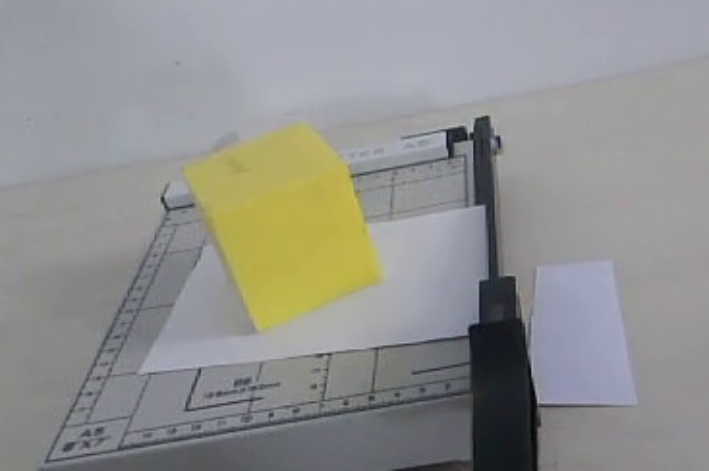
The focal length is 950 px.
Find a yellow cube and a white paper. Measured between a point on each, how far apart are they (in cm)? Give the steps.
Yellow cube: pixel (283, 226), depth ~ 39.5 cm
White paper: pixel (410, 284), depth ~ 42.2 cm
Gap in the image plane ~ 5.6 cm
Depth gap = 42.2 - 39.5 = 2.7 cm
Straight-line distance = sqrt(gap in the image plane**2 + depth gap**2) = sqrt(5.6**2 + 2.7**2) = 6.2 cm
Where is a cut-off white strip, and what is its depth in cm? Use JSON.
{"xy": [580, 332], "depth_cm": 43.2}
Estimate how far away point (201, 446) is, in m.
0.36
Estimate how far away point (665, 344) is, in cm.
41.3
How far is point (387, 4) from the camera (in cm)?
61.8
